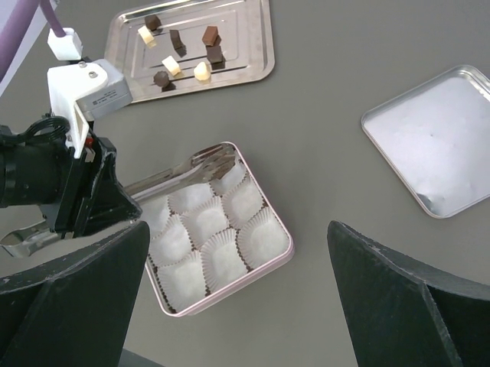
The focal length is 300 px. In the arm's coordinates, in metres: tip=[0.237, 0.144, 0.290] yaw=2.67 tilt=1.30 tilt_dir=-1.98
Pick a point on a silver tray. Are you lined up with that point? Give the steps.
Silver tray: pixel (431, 133)
Going straight down, the gripper lands at: (285, 284)
Gap right in the picture ≈ 0.222 m
Gap up in the picture ≈ 0.204 m
Picture right, in the arm's axes = (cos(yaw), sin(yaw)) = (cos(2.67), sin(2.67)) = (-0.891, 0.454)
Picture up, in the arm's axes = (-sin(yaw), cos(yaw)) = (-0.454, -0.891)
Move = gap right · picture right + gap up · picture up = 0.222 · (-0.891, 0.454) + 0.204 · (-0.454, -0.891) = (-0.290, -0.081) m
Goal = tip + move = (0.237, 0.144) + (-0.290, -0.081) = (-0.053, 0.063) m
Length of the move = √((-0.290)² + (-0.081)²) = 0.301 m
Lined up (within 0.02 m)? 0.301 ≥ 0.02, so no
